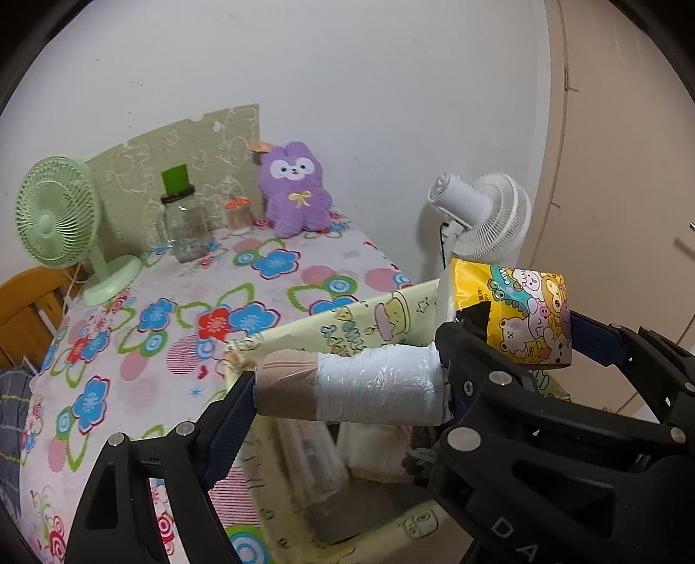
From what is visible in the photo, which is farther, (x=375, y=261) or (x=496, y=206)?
(x=496, y=206)

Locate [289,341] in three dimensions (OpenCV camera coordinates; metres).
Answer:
(-0.043, 0.027, 0.184)

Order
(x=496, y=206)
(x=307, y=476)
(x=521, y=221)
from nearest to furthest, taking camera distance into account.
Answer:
(x=307, y=476), (x=521, y=221), (x=496, y=206)

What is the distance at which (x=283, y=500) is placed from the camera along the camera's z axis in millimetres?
110

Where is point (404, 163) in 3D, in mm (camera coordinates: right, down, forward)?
(150, -388, 662)

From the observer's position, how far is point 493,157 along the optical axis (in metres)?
0.739

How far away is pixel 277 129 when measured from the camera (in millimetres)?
494

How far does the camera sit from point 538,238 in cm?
92.7

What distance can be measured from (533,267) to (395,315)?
1.127m

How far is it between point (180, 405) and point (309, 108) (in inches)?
24.39

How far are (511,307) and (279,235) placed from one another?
1.544 ft

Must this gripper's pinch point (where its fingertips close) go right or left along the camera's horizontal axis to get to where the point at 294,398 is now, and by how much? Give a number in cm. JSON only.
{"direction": "left", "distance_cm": 2.3}

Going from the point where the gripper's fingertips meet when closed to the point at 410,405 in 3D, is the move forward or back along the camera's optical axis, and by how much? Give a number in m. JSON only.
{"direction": "back", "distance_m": 0.031}

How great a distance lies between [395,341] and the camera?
0.234 meters

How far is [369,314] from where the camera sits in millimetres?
205

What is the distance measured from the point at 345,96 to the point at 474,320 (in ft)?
2.078

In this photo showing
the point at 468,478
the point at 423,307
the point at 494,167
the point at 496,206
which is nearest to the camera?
the point at 468,478

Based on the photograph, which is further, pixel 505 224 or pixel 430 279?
pixel 430 279

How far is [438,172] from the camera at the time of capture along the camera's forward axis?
0.714 m

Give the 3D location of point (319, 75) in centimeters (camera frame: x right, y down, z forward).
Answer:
(-7.2, -51.8, 44.1)

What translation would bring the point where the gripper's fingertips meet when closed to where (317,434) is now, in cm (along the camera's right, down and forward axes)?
(-2.1, 5.0, 2.7)

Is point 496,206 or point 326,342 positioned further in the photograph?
point 496,206

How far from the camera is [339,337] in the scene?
0.661 ft

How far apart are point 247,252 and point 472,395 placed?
47.5 cm

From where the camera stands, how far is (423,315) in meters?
0.230

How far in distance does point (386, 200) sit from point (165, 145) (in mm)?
598

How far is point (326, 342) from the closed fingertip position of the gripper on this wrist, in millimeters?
70
